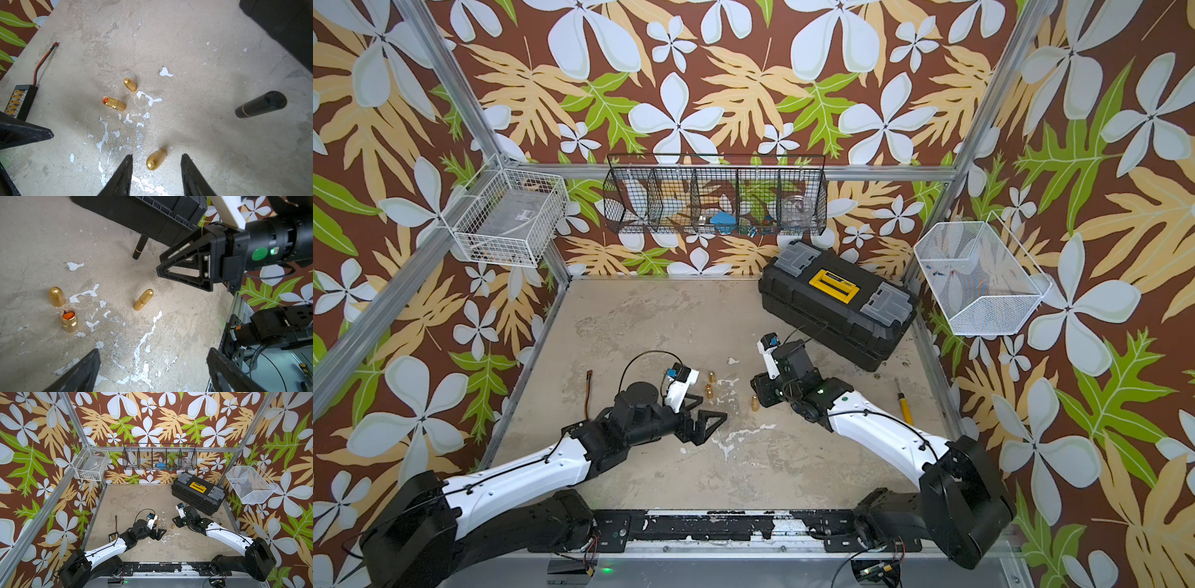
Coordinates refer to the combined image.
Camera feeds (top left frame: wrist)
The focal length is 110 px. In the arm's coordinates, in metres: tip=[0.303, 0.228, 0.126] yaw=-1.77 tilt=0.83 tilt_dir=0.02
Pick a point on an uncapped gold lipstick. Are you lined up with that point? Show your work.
Uncapped gold lipstick: at (113, 103)
Spot straight below the gripper: (171, 149)
Error right in the image ≈ -0.100 m
Error up in the image ≈ 0.075 m
Image right, in the arm's axes = (cos(yaw), sin(yaw)) = (cos(-1.77), sin(-1.77)) = (-0.198, -0.980)
Image up, in the arm's axes = (-sin(yaw), cos(yaw)) = (0.980, -0.198)
Move = error right × image right + error up × image up = -0.100 × (-0.198, -0.980) + 0.075 × (0.980, -0.198) = (0.093, 0.083) m
Goal = tip + move = (0.303, 0.228) + (0.093, 0.083) = (0.396, 0.311) m
Length of the move = √(0.093² + 0.083²) = 0.125 m
Lined up (within 0.02 m)? 0.125 ≥ 0.02, so no
